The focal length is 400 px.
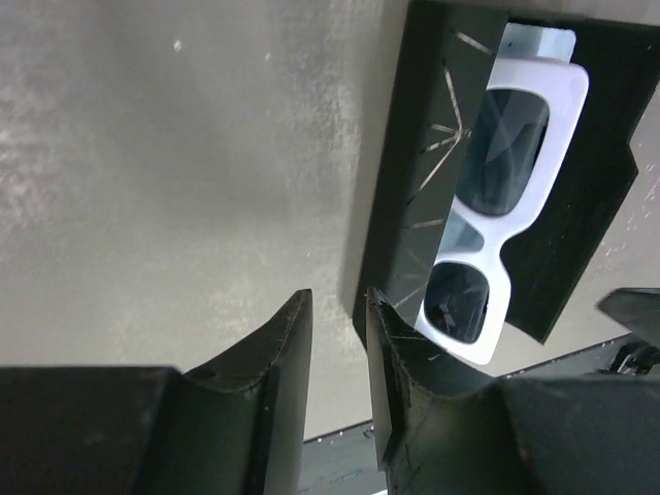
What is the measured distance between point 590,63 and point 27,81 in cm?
20.5

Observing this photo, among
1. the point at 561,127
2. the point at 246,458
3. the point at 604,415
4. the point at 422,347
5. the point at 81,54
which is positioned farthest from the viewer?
the point at 561,127

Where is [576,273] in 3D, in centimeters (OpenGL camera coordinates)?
(12.3, -1.3, -20.3)

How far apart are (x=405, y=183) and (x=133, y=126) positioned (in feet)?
0.324

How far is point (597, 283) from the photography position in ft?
0.965

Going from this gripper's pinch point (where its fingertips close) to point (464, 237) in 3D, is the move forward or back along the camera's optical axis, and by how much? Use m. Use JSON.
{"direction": "forward", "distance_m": 0.027}

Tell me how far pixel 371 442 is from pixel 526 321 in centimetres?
16.4

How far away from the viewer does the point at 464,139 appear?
14.3 centimetres

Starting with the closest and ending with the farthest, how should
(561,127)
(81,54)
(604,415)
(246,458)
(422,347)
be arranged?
(604,415) → (246,458) → (422,347) → (81,54) → (561,127)

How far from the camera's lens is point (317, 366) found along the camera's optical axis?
24.3 cm

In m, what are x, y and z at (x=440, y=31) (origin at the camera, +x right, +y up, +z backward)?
(0.033, 0.068, -0.125)

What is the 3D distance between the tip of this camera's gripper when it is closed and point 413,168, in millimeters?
56

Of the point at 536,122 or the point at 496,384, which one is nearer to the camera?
the point at 496,384

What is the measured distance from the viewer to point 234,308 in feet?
0.644

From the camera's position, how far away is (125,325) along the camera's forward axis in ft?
0.594

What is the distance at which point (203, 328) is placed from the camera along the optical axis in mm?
197

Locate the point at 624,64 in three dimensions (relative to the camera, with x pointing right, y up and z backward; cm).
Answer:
(11.6, 7.4, -16.0)

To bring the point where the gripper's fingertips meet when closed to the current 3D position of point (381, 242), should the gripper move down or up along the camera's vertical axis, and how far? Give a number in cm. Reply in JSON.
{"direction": "up", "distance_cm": 2.1}

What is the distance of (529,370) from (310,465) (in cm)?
19.6

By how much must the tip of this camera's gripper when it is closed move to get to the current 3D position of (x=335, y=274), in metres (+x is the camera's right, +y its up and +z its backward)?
(-0.001, 0.006, -0.055)

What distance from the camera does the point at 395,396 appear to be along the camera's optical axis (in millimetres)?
75

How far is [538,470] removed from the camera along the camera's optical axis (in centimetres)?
2.9

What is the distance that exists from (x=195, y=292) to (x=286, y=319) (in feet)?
0.284

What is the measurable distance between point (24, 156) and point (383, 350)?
130 millimetres

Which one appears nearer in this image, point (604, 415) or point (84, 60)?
point (604, 415)

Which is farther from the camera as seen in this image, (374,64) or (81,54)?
(374,64)

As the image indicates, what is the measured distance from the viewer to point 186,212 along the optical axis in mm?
159
